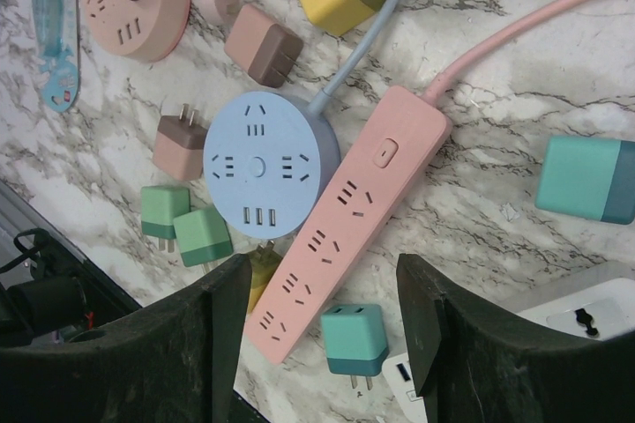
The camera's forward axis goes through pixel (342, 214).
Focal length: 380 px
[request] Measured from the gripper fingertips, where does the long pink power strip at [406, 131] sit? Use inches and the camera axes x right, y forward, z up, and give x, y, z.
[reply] (1.8, 3.1, 2.7)
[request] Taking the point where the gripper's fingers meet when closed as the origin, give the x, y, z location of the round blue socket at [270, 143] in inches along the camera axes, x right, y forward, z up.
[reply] (-1.7, 4.8, 2.7)
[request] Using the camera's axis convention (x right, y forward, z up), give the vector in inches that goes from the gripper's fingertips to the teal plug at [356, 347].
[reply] (0.7, 4.7, -3.0)
